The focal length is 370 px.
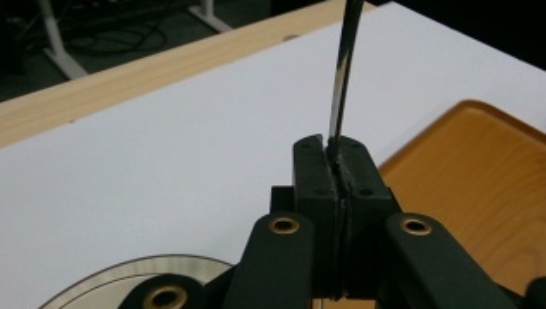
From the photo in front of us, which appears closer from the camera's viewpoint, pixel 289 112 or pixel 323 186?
pixel 323 186

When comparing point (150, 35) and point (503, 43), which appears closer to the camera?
point (503, 43)

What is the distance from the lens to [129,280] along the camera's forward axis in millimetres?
193

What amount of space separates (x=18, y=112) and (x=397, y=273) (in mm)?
446

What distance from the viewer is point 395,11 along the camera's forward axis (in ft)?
2.167

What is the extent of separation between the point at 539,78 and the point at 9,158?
2.247ft

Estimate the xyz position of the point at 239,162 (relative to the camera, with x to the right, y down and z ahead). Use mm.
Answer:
(-32, 7, 361)

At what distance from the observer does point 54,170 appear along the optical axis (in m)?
0.329

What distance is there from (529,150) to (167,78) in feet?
1.453

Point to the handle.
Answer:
(351, 47)

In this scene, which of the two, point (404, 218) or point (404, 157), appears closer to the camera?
point (404, 218)

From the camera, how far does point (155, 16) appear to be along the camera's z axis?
1.858 m

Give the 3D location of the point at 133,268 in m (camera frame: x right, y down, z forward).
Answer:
(-0.074, 0.061, 0.204)

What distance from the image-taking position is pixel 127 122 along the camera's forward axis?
1.246 ft

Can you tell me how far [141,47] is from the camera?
1656 mm

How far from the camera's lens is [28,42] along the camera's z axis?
1573mm

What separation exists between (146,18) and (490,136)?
178.4 centimetres

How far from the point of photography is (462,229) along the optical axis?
32.5cm
